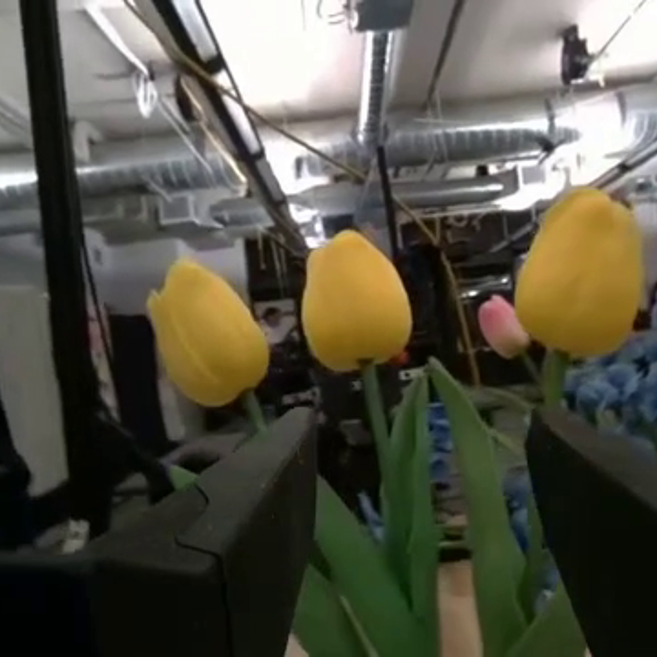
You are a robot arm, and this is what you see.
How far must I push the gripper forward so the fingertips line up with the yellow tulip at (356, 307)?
84 millimetres

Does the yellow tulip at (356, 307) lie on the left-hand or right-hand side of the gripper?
Left

